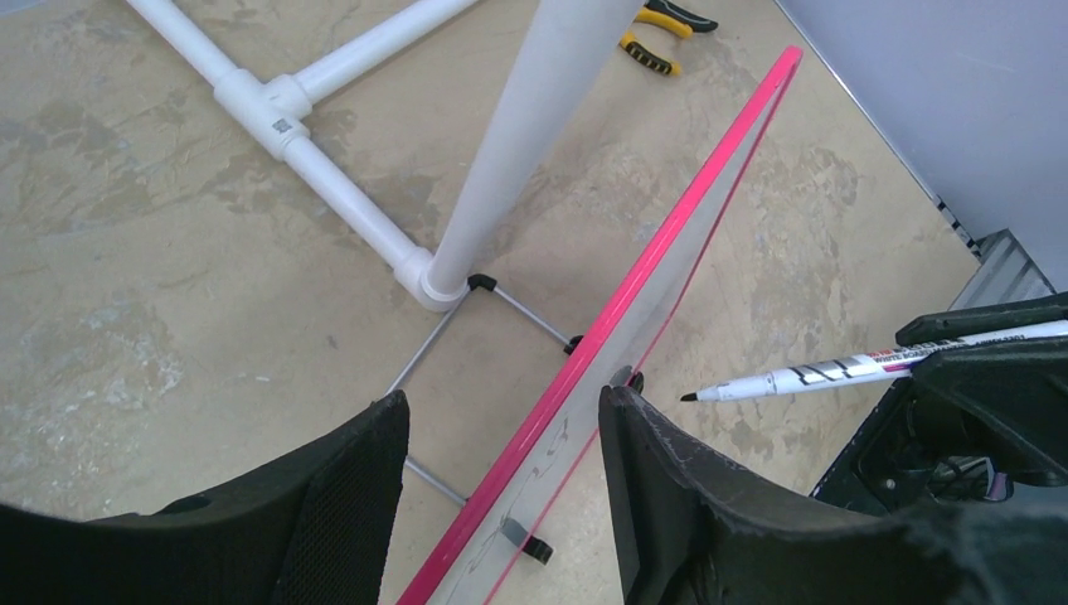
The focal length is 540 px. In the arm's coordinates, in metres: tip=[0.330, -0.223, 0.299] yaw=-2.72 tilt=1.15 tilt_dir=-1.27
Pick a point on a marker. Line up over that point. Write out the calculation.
Marker: at (888, 364)
Where the gripper would land: (429, 441)
Gap right in the picture ≈ 0.138 m
Gap up in the picture ≈ 0.016 m
Picture right, in the arm's axes = (cos(yaw), sin(yaw)) = (cos(-2.72), sin(-2.72)) = (-0.912, -0.409)
Picture up, in the arm's axes = (-sin(yaw), cos(yaw)) = (0.409, -0.912)
Move = gap right × picture right + gap up × picture up = 0.138 × (-0.912, -0.409) + 0.016 × (0.409, -0.912) = (-0.119, -0.071) m
Goal = tip + move = (0.330, -0.223) + (-0.119, -0.071) = (0.211, -0.294) m
Length of the move = √((-0.119)² + (-0.071)²) = 0.139 m
Lined up already (within 0.02 m)? 0.139 ≥ 0.02, so no
